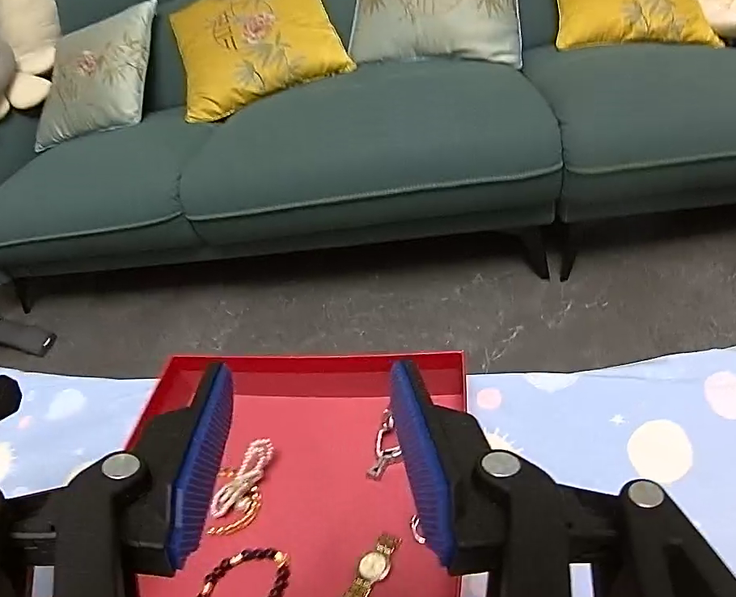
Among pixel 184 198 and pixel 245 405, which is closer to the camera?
pixel 245 405

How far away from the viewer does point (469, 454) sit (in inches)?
3.49

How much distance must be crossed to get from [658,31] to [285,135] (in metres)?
0.88

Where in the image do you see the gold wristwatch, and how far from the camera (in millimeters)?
[368, 575], 274 millimeters

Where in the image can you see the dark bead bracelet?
[247, 594]

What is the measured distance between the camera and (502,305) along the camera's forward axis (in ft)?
3.25

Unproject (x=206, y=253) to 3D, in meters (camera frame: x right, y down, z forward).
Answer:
(-0.335, -0.091, 0.995)

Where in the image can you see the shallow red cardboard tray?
(188, 376)

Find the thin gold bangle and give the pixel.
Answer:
[238, 521]

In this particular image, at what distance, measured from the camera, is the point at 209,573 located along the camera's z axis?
290 mm

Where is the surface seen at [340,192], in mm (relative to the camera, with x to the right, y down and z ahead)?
(-46, -179, 830)

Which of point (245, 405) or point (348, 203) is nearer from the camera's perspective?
point (245, 405)

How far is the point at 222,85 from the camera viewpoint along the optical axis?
41.99 inches

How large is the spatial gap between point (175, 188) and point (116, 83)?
20.03 inches

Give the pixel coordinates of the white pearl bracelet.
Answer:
(247,481)

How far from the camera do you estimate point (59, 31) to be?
1.33m

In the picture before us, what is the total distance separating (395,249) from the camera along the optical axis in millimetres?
1197

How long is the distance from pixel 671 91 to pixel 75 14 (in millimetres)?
1760

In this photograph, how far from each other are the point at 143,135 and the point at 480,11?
0.84 metres

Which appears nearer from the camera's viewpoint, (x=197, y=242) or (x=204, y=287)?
(x=197, y=242)

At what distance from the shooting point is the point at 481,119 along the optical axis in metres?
0.81

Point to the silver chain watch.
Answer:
(384, 448)

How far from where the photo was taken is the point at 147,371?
3.347ft
